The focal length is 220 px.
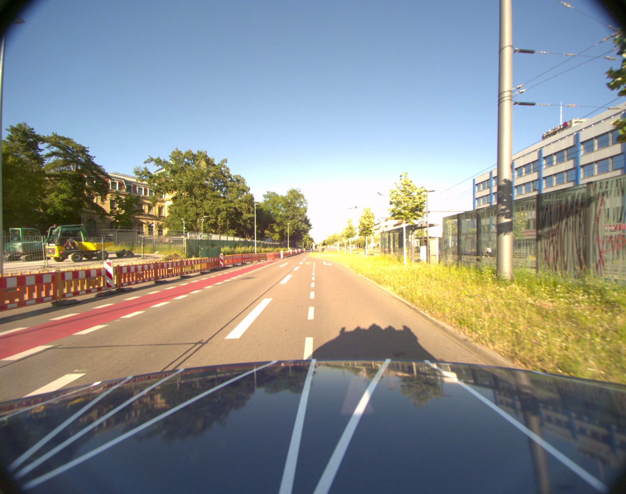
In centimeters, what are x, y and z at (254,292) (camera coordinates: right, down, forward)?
(-231, 169, 857)

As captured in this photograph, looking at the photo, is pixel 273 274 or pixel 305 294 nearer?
pixel 305 294

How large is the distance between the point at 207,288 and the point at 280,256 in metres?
24.9

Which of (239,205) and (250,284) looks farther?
(239,205)

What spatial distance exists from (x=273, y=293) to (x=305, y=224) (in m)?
72.4

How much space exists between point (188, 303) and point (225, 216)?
128ft

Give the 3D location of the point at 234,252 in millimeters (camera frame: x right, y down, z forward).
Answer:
(-10672, 364, 29456)

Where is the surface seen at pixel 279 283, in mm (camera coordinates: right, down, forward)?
(-1706, 1658, 10888)

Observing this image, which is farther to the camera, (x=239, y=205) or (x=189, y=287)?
(x=239, y=205)

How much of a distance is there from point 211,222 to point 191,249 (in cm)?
2481

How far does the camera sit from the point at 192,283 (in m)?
11.5

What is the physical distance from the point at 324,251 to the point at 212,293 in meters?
40.0

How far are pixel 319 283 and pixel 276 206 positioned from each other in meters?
65.6

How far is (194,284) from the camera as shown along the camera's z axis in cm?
1135

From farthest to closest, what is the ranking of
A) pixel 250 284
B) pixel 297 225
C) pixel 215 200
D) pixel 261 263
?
1. pixel 297 225
2. pixel 215 200
3. pixel 261 263
4. pixel 250 284

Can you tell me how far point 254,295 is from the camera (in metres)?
8.11

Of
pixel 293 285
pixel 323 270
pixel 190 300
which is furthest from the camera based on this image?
pixel 323 270

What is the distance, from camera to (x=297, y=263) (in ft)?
75.2

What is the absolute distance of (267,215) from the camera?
71.8 meters

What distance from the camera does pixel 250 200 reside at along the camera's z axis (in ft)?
166

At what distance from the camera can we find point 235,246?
34.4 m

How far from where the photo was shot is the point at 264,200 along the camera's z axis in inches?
2960

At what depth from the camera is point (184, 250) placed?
2568 centimetres
